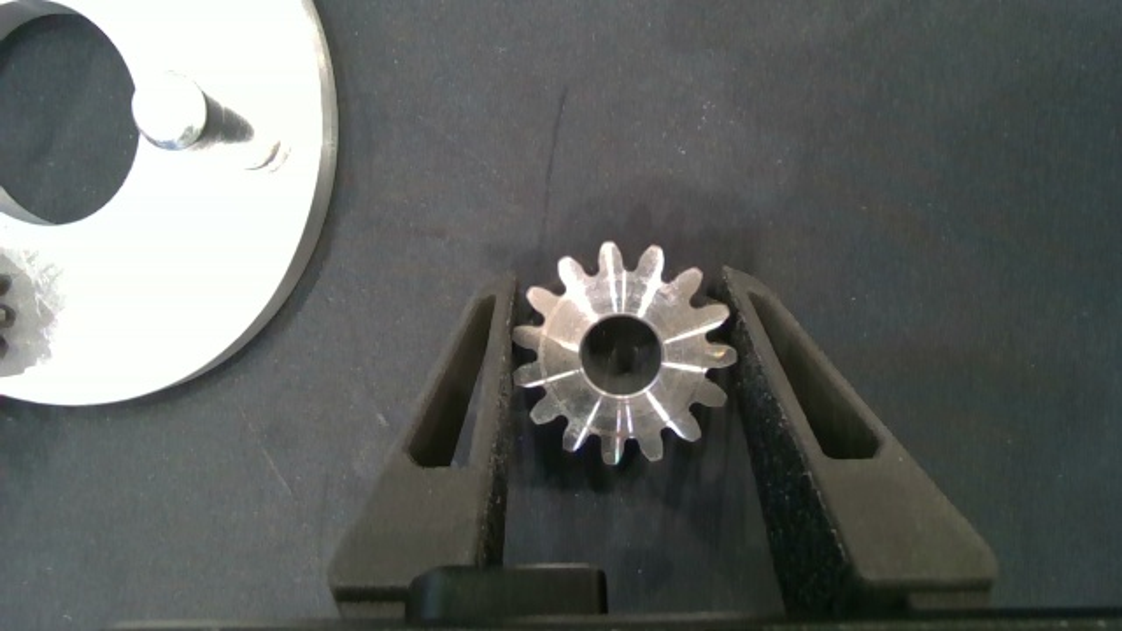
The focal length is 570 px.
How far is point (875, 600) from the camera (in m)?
0.062
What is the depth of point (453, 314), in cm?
13.4
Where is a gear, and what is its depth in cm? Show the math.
Pixel: (624, 351)
Edges: (624, 269), (624, 444)
Size in the image = 444 - 269 = 175 px
Physical size ≈ 3.4 cm
Distance = focal length · physical size / size in the image = 570 · 3.4 / 175 = 11.1 cm
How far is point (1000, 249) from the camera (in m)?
0.119
